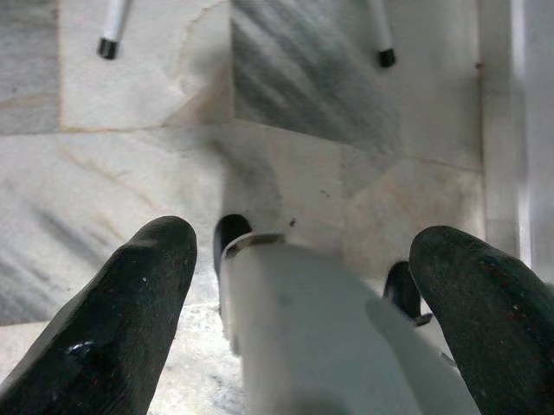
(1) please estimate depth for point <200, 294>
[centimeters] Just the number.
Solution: 61.9
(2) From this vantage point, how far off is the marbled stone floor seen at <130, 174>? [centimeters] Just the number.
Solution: 60.8
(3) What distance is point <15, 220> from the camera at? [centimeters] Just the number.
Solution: 58.8
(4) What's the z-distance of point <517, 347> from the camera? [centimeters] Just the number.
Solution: 6.2
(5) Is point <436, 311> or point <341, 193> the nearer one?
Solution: point <436, 311>
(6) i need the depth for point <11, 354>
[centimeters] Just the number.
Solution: 58.4
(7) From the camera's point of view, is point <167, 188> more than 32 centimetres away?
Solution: Yes.
